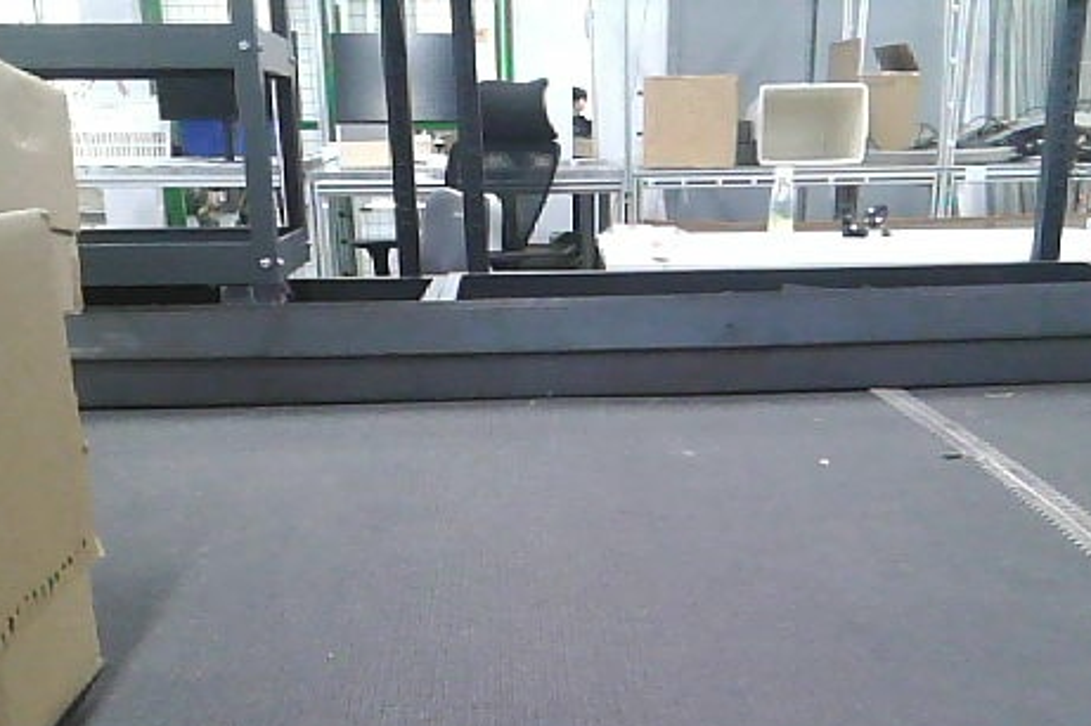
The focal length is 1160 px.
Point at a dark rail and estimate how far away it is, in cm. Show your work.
Position in the image: (682, 344)
Edge pixels: (707, 296), (710, 393)
Size in pixels = sqrt((710 - 707)^2 + (393 - 296)^2) = 97 px
True size ≈ 8.0 cm
Distance = focal length * true size / size in pixels = 1160 * 8.0 / 97 = 95.7 cm
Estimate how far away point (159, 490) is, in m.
0.752
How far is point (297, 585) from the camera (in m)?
0.605
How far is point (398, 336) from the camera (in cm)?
93.9
